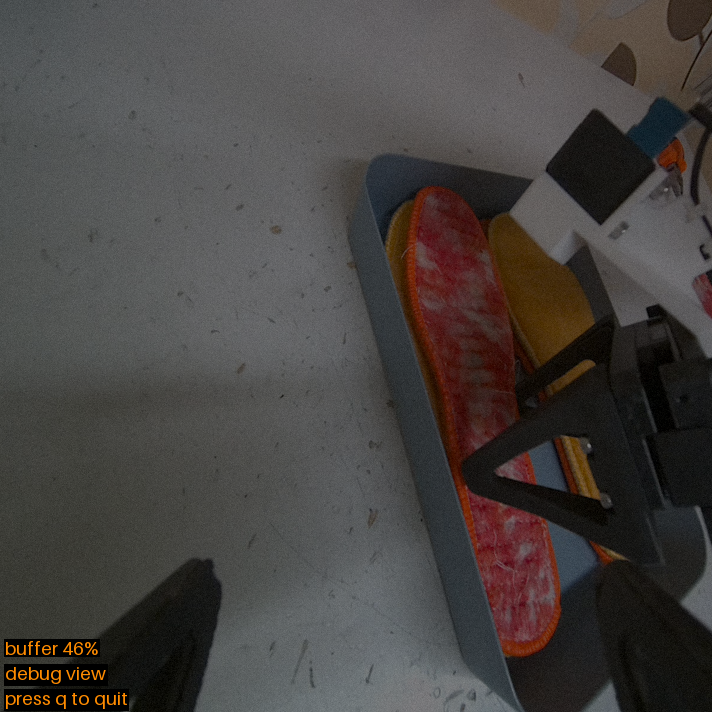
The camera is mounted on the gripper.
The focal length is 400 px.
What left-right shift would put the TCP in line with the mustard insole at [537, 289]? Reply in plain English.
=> Something like 90 millimeters right.
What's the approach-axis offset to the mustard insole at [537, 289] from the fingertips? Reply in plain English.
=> 206 millimeters more.
